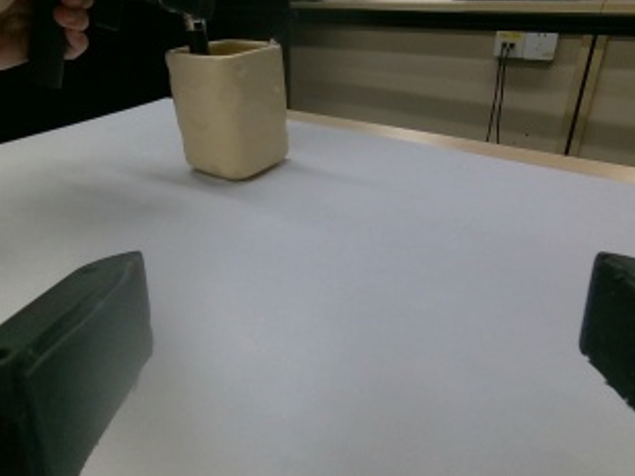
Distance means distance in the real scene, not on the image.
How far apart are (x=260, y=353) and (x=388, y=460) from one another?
8.1cm

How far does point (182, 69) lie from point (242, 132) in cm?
7.0

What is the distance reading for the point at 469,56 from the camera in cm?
140.6

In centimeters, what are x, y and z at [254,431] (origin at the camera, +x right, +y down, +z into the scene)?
(-2.6, 8.0, 18.6)

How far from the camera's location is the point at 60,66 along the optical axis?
1.148ft

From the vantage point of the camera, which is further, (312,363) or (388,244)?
(388,244)

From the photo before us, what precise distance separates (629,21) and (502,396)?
1.020 meters

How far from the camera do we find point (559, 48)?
1277mm

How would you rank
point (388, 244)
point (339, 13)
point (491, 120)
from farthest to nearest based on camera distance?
point (491, 120), point (339, 13), point (388, 244)

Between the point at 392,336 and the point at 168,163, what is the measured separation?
324mm

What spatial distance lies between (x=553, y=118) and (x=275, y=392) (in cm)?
145.2

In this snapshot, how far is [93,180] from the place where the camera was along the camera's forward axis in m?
0.427

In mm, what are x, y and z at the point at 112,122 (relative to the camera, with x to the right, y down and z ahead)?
(-272, -154, 597)

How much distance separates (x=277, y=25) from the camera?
127.6cm

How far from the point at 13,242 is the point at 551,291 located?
36.9 centimetres

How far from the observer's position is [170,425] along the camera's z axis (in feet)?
0.627

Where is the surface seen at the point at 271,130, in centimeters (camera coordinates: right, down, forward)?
(-4.2, -9.7, 40.7)

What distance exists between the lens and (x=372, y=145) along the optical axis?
0.478 m

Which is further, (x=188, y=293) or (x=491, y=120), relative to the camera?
(x=491, y=120)

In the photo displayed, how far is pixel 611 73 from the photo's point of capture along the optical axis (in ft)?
4.102

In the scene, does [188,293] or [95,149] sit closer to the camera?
[188,293]

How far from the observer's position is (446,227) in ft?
1.055

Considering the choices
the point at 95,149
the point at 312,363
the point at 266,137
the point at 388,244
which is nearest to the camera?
the point at 312,363
